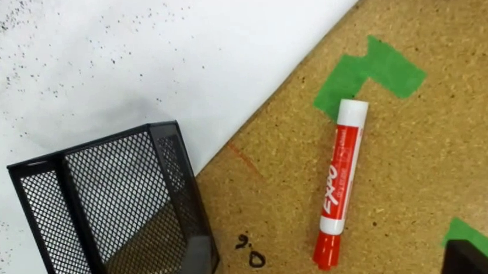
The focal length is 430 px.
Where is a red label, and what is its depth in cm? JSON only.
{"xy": [341, 174], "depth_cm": 28.5}
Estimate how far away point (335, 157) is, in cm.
28.5
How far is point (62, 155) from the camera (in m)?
0.29
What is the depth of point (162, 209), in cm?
32.1
